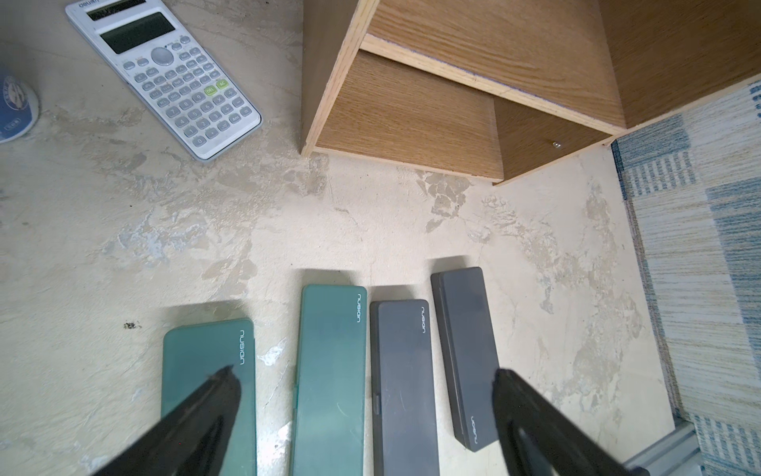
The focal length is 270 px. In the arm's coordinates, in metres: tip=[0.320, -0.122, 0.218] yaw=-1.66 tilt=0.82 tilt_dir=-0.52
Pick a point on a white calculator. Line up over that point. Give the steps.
White calculator: at (165, 78)
Where the gripper would land: (288, 332)
Offset right in the picture ≈ -0.133 m
Offset up in the picture ≈ 0.222 m
Picture right, in the arm's axes = (cos(yaw), sin(yaw)) = (cos(-1.66), sin(-1.66)) = (-0.089, -0.996)
Picture up, in the arm's axes = (-sin(yaw), cos(yaw)) = (0.996, -0.089)
Move = offset right × picture right + offset up × picture up = -0.133 × (-0.089, -0.996) + 0.222 × (0.996, -0.089) = (0.233, 0.113) m
New position = tip + move = (0.320, -0.122) + (0.233, 0.113) = (0.553, -0.009) m
Length of the move = √(0.233² + 0.113²) = 0.259 m
Lined up before moving (within 0.02 m)? 0.259 ≥ 0.02, so no
